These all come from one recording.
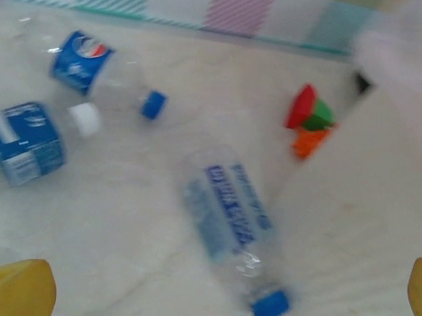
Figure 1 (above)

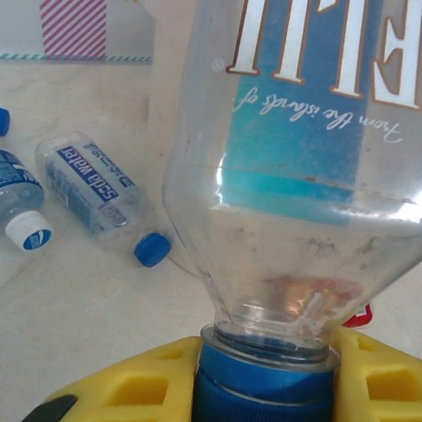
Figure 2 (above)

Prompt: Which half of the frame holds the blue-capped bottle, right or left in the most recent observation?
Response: left

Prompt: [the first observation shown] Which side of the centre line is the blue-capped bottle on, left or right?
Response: left

